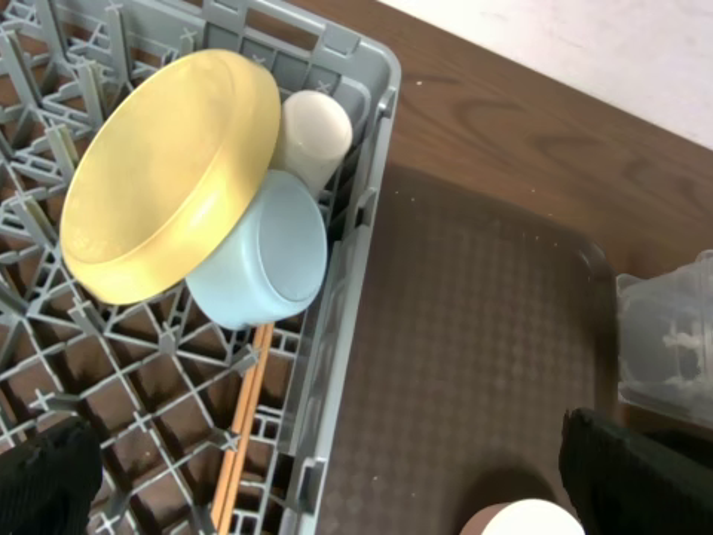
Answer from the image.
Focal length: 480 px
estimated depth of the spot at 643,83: 60.3 cm.
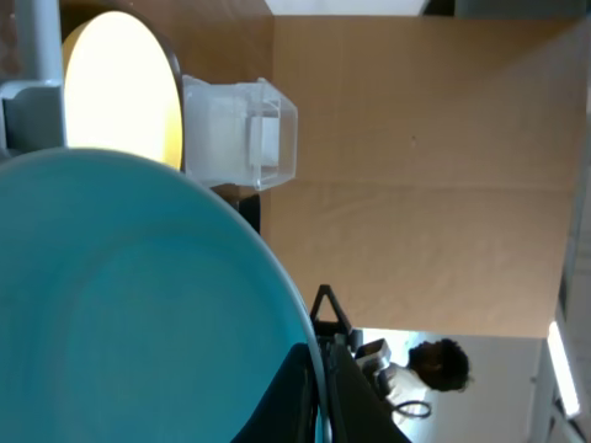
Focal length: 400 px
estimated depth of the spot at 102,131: 33.4 cm.
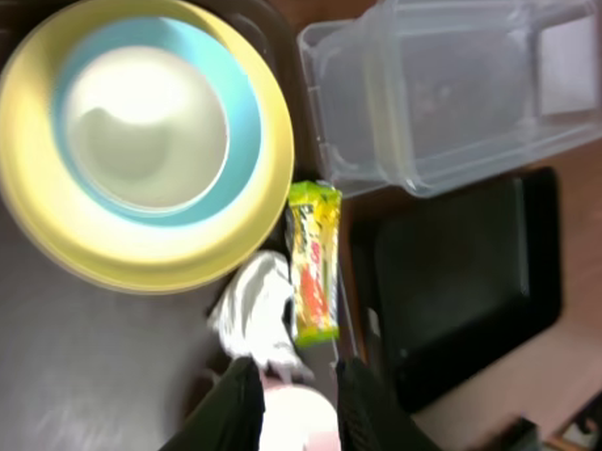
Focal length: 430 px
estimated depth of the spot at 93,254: 26.5 cm.
